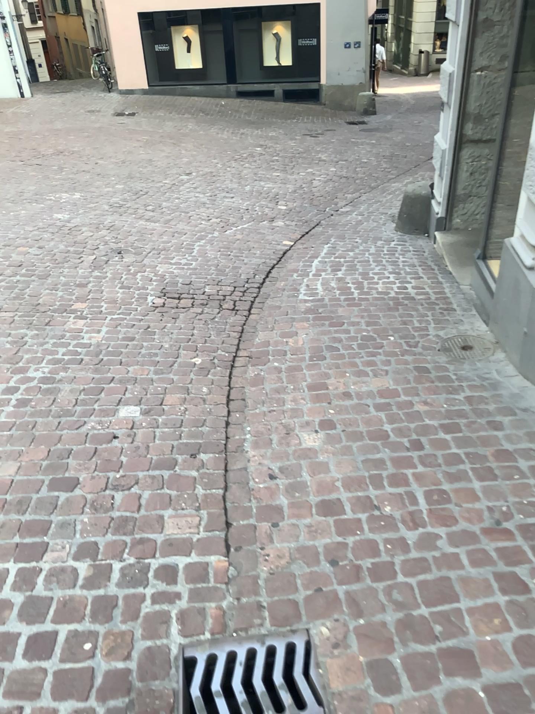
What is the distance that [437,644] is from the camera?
162 centimetres

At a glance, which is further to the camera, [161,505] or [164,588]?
[161,505]

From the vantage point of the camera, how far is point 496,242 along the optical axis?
10.6ft

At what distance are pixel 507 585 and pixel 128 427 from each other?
1.61 metres

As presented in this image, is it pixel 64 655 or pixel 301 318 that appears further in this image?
pixel 301 318

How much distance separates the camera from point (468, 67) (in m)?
4.18

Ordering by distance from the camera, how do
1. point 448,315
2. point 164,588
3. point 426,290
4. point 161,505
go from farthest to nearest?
point 426,290
point 448,315
point 161,505
point 164,588

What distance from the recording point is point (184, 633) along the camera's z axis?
171 cm

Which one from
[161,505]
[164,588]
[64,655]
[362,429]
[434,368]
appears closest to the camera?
[64,655]

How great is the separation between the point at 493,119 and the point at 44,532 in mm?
3316

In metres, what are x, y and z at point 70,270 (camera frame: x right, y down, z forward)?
(-1.47, -0.59, 4.41)

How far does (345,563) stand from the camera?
6.18ft

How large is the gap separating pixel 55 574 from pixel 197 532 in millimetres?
469

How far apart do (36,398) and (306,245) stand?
2.83 meters

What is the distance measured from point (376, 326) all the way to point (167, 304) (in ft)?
4.48

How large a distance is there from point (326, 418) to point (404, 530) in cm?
72

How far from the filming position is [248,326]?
3.56 m

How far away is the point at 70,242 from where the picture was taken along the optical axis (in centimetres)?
499

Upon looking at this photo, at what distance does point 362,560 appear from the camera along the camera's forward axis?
1887 mm

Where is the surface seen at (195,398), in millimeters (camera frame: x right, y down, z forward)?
(-340, 236, 2820)

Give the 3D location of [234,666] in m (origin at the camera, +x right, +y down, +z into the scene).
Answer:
(-0.09, 0.86, 1.61)

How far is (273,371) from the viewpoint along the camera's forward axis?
304 cm
